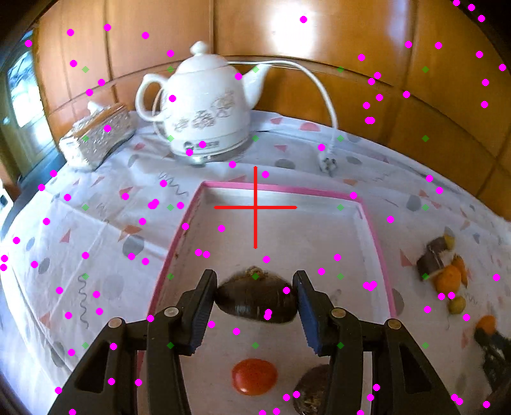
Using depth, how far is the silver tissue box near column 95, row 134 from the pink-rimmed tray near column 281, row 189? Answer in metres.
The vector from the silver tissue box near column 95, row 134 to the pink-rimmed tray near column 281, row 189 has a length of 0.397 m.

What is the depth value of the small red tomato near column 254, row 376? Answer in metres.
From the viewpoint of this photo, the small red tomato near column 254, row 376 is 0.096 m away.

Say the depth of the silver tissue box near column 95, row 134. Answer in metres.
In this image, the depth of the silver tissue box near column 95, row 134 is roughly 0.281 m.

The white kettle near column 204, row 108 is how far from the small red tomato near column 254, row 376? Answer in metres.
distance from the small red tomato near column 254, row 376 to the white kettle near column 204, row 108 is roughly 0.295 m

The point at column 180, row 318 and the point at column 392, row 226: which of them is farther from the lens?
Of the point at column 180, row 318 and the point at column 392, row 226, the one with the larger depth is the point at column 392, row 226.

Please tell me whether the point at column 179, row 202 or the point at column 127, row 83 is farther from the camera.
Of the point at column 179, row 202 and the point at column 127, row 83, the one sitting further away is the point at column 127, row 83.

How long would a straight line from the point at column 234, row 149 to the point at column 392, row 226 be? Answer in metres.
The estimated distance from the point at column 392, row 226 to the point at column 234, row 149 is 0.266 m.

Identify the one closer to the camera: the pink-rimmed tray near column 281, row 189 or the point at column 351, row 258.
Checking the pink-rimmed tray near column 281, row 189 against the point at column 351, row 258, the one with less depth is the point at column 351, row 258.

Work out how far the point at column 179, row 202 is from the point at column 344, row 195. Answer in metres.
The direct distance between the point at column 179, row 202 and the point at column 344, row 195 works out to 0.196 m.

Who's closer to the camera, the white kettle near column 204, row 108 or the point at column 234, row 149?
Of the white kettle near column 204, row 108 and the point at column 234, row 149, the camera is closer to the white kettle near column 204, row 108.

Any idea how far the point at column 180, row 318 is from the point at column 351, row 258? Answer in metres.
In the real scene, the point at column 180, row 318 and the point at column 351, row 258 are separated by 0.172 m, point to point.

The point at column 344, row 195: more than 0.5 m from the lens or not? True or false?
false

